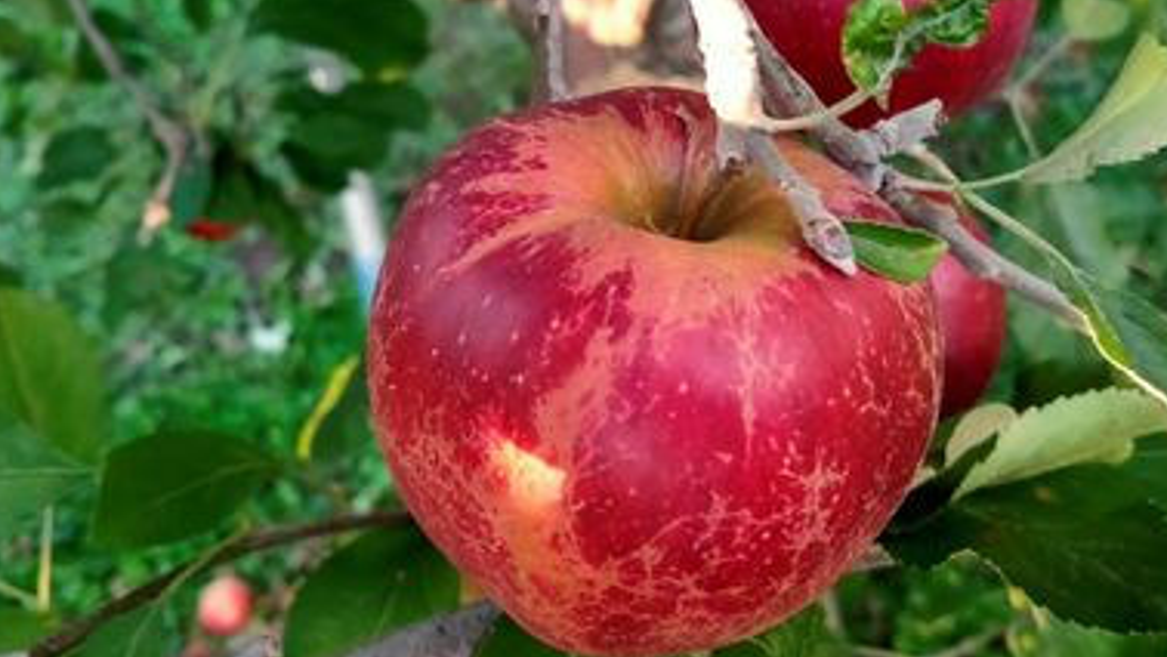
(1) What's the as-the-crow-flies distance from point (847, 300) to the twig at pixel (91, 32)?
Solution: 35.9 cm
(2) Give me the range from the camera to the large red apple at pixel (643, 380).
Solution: 34.1 cm
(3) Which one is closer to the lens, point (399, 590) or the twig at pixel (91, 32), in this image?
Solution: Point (399, 590)
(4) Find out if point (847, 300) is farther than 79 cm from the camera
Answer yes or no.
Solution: No
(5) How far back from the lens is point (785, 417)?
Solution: 34.3 cm
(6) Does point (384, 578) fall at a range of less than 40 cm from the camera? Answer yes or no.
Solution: No
